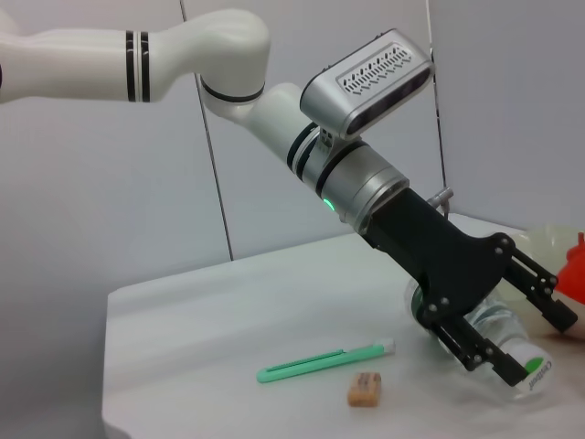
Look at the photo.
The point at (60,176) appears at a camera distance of eighty-one centimetres.
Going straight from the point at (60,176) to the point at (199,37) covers forty-five centimetres.
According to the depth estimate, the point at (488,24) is eighty centimetres from the camera.
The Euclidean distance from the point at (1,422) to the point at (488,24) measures ninety-three centimetres.
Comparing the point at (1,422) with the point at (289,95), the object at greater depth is the point at (1,422).
